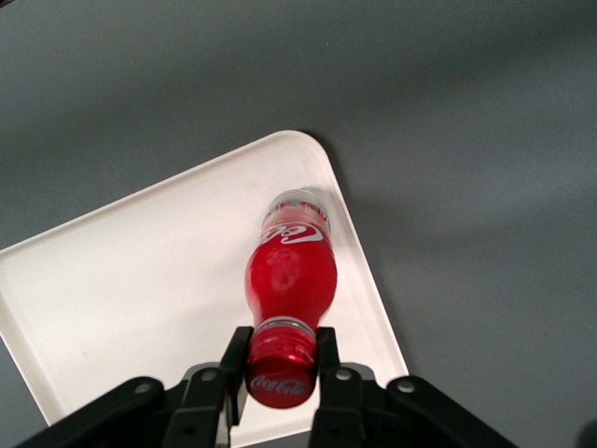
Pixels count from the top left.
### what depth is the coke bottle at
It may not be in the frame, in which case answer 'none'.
16.2 cm

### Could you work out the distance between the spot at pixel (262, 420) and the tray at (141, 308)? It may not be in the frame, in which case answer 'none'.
15.9 cm

